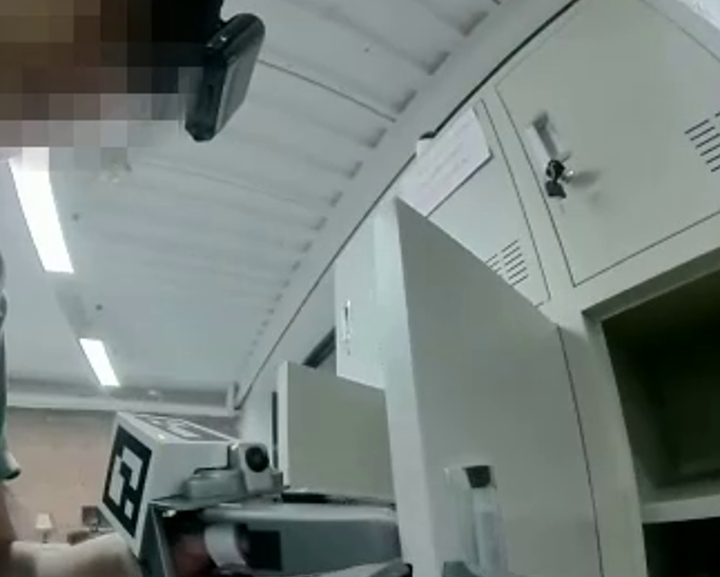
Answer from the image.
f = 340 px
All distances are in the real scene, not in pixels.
How far would I have to move to get from point 237,310 to point 384,163 in a straight line? 1.96 m.
From this vantage point, how far off is point 362,526? 0.12 m.
Which is nearer to us in this shot, point 179,310 or point 527,263? Point 527,263.
